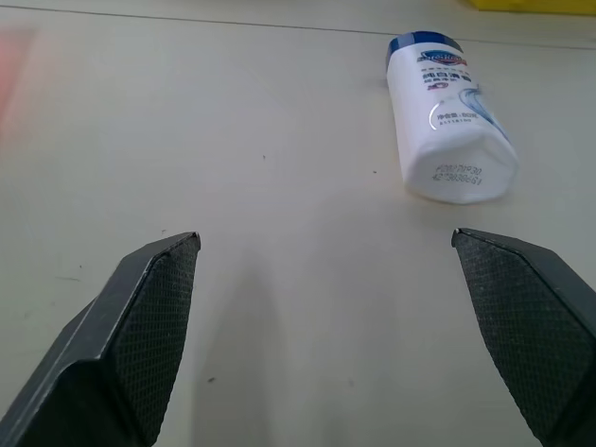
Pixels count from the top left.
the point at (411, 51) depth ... 202 millimeters
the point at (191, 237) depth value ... 96 millimeters
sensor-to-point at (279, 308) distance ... 124 millimeters
